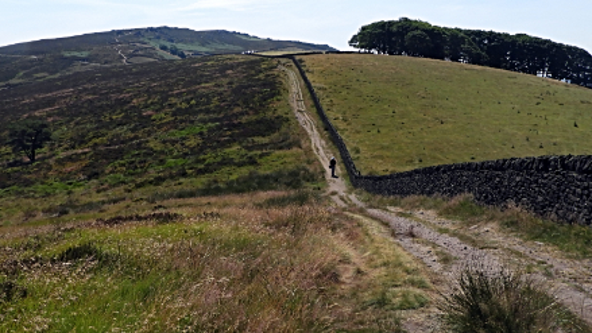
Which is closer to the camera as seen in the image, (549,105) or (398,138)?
(398,138)

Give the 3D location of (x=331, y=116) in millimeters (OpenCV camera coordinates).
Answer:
(3858, -5669, 58466)

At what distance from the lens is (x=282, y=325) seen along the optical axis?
7.28m

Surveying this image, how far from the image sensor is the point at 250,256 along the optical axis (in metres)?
11.0

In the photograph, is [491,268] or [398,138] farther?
[398,138]

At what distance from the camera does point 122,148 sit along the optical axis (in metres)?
57.6

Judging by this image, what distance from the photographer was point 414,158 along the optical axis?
137 ft

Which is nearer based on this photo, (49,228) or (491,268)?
(491,268)

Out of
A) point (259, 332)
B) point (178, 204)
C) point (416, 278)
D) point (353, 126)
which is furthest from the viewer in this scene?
point (353, 126)

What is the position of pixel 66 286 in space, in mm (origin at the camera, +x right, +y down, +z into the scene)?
(-3540, 1838, 8018)

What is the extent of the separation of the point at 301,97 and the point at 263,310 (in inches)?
2564

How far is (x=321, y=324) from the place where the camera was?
8.07 meters

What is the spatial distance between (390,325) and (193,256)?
3.93 metres

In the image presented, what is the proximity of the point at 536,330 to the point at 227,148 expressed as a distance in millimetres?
47806

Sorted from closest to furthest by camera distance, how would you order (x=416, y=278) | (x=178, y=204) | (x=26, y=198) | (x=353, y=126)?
(x=416, y=278) < (x=178, y=204) < (x=26, y=198) < (x=353, y=126)

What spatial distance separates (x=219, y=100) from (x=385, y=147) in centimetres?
3586

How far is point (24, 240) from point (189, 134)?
46.2 metres

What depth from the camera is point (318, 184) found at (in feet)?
128

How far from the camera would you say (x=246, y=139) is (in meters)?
55.4

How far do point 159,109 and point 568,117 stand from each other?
51522mm

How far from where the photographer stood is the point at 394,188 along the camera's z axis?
31.5 meters

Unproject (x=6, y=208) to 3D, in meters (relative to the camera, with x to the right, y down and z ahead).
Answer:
(-22.86, 3.27, 40.30)

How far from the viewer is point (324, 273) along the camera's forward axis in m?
11.2
